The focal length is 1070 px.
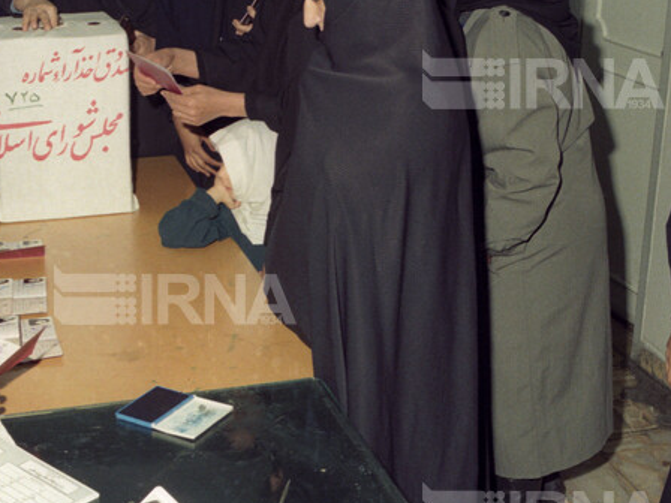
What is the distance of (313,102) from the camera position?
2011 mm

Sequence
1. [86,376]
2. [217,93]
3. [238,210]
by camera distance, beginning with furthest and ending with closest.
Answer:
[217,93] → [238,210] → [86,376]

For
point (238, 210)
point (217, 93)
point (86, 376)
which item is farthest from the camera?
point (217, 93)

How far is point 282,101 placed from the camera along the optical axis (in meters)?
2.44

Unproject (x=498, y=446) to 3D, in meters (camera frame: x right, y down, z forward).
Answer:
(0.39, 0.47, 2.56)

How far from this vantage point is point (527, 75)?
7.68 feet

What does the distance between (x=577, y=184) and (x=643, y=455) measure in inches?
46.1

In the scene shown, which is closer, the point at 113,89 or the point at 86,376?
the point at 86,376

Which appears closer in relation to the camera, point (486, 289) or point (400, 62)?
point (400, 62)

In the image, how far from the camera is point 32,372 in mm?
1919

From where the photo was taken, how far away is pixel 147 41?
3333 mm

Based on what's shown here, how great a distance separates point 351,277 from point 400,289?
0.34 feet

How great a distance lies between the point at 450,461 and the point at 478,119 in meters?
0.74

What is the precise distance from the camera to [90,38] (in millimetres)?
2409

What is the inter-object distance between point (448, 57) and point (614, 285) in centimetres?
207

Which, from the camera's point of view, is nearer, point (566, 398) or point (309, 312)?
point (309, 312)

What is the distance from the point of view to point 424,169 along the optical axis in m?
1.99

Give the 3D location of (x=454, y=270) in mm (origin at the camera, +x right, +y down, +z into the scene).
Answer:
(229, 36, 2076)

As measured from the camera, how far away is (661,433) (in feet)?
11.2

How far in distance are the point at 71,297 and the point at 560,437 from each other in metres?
1.20

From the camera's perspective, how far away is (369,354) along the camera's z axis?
6.61 ft

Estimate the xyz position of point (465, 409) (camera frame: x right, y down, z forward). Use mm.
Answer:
(256, 314, 2131)

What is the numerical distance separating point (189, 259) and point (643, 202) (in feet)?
6.17
